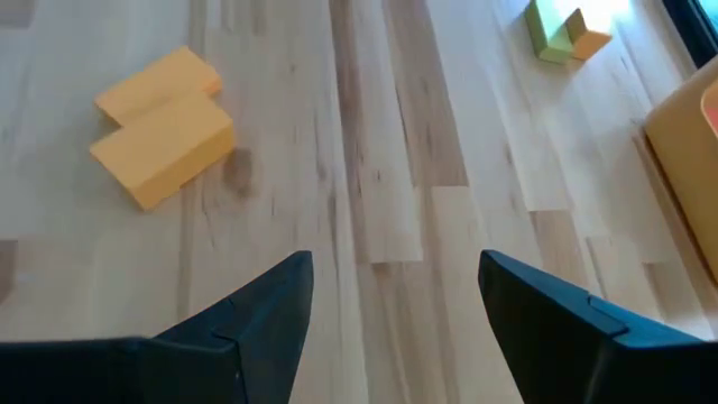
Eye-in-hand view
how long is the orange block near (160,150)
~2.3 inches
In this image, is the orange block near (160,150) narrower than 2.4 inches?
Yes
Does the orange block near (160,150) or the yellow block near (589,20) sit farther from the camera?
The yellow block
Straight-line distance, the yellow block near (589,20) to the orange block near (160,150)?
~13.9 inches
